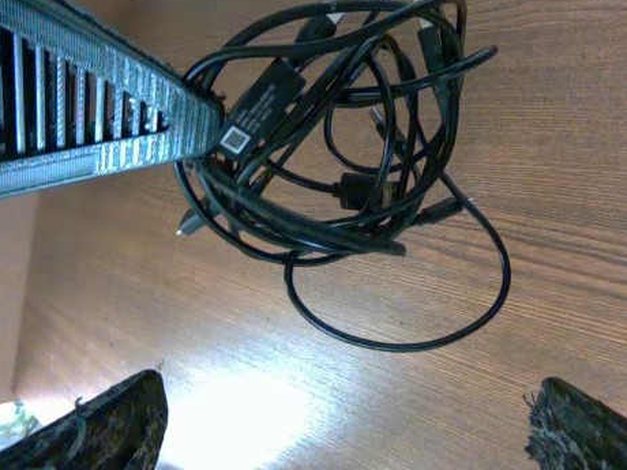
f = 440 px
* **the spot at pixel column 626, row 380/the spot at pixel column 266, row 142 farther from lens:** the spot at pixel column 626, row 380
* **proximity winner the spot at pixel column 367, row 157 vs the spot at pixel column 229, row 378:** the spot at pixel column 367, row 157
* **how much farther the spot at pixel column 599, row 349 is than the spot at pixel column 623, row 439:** 18.0 centimeters
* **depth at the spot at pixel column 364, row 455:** 34.3 centimeters
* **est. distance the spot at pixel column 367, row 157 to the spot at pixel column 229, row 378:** 26.1 centimeters
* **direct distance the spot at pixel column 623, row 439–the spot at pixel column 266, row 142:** 12.2 centimeters
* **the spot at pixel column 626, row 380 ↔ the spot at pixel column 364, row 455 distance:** 19.7 centimeters
